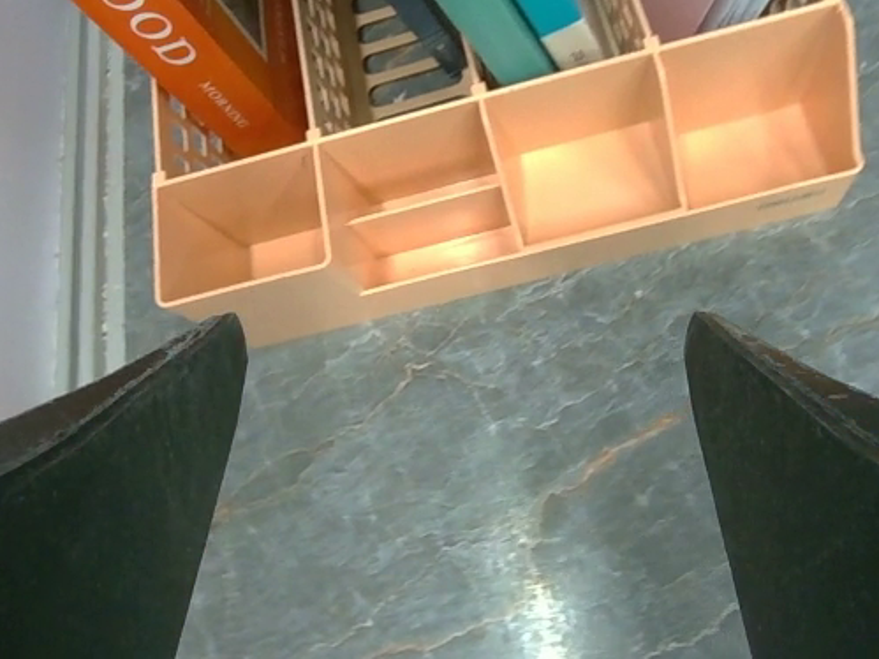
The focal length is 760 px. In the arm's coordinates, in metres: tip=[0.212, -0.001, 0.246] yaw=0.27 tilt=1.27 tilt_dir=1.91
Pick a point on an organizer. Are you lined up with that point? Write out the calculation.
Organizer: pixel (333, 263)
Where the gripper would land if lowered straight down: (578, 456)
Error right in the image ~ -0.102 m
Error up in the image ~ 0.084 m
Image right, in the arm's axes = (cos(yaw), sin(yaw)) = (cos(0.27), sin(0.27)) = (0.964, 0.267)
Image up, in the arm's axes = (-sin(yaw), cos(yaw)) = (-0.267, 0.964)
Move = error right * image right + error up * image up = -0.102 * (0.964, 0.267) + 0.084 * (-0.267, 0.964) = (-0.121, 0.054) m
Target = tip + move = (0.212, -0.001) + (-0.121, 0.054) = (0.091, 0.053) m
Distance to move = sqrt((-0.121)**2 + 0.054**2) = 0.133 m
Lined up (within 0.02 m)? 0.133 >= 0.02, so no
